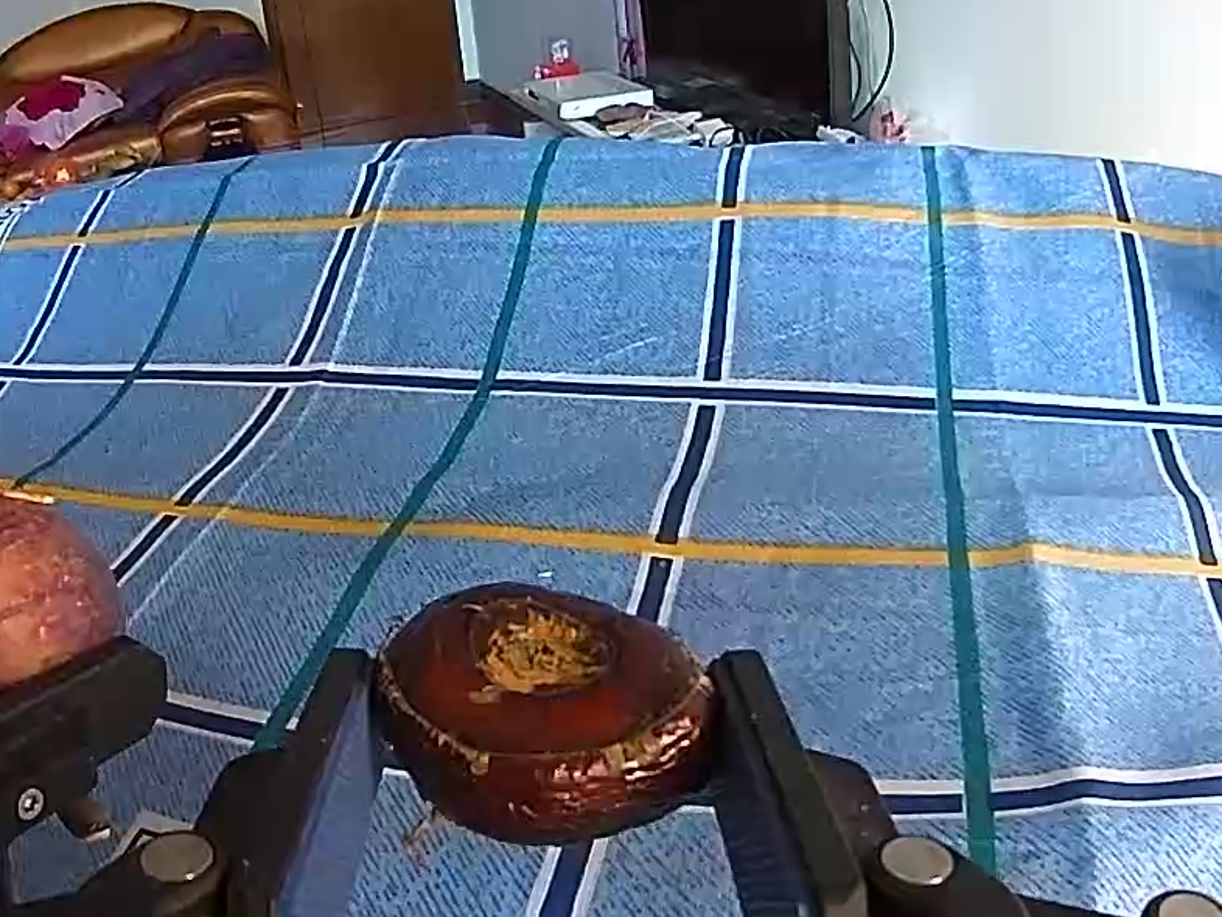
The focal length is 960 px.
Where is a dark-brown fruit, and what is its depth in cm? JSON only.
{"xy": [546, 715], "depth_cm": 10.4}
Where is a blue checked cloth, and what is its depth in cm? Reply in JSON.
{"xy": [322, 392], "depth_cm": 34.2}
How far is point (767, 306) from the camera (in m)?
0.33
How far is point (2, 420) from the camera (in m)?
0.36
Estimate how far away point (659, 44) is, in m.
1.99
